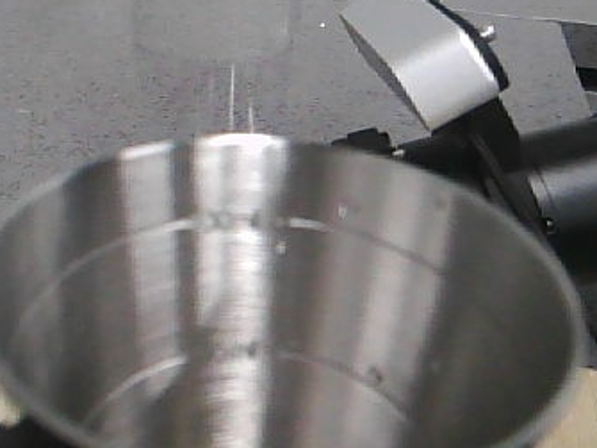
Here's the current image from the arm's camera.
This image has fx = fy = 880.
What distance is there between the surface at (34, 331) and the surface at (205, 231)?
Roughly 30 mm.
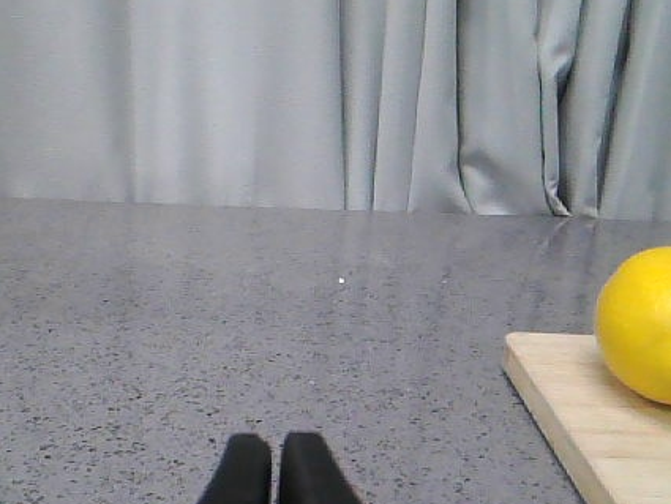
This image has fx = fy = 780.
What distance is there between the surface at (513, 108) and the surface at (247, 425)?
Roughly 454 mm.
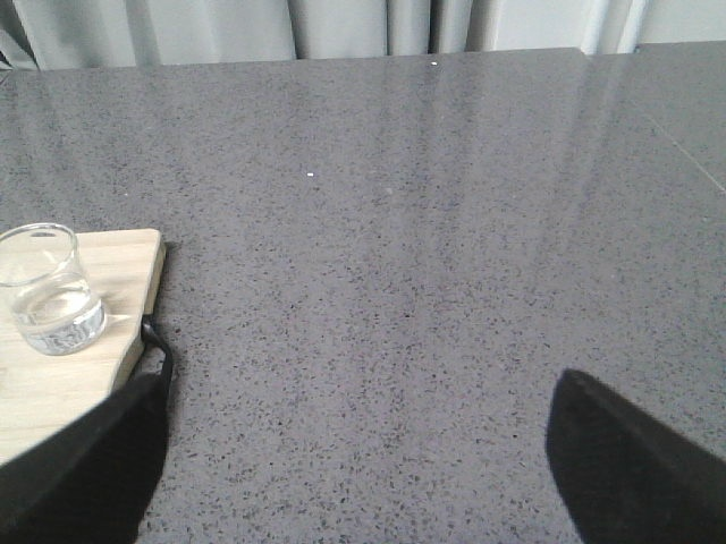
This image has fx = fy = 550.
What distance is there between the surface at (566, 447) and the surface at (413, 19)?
Roughly 639 mm.
